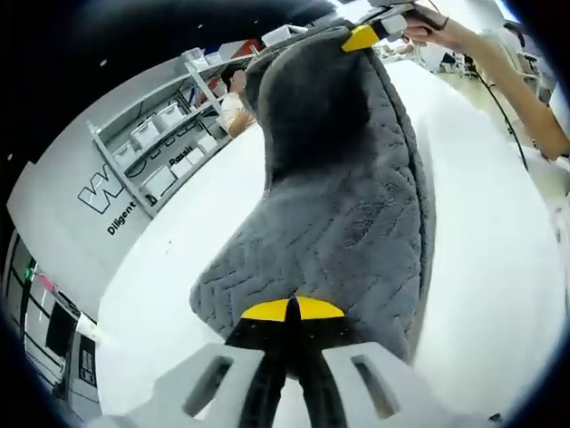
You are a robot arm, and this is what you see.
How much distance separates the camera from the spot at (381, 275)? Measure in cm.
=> 9.6
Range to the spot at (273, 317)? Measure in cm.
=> 8.5
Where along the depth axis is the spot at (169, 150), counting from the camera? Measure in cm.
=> 232.3
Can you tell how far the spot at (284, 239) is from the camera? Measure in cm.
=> 14.8
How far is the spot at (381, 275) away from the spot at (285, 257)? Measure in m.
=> 0.069
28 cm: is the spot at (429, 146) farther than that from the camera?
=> no
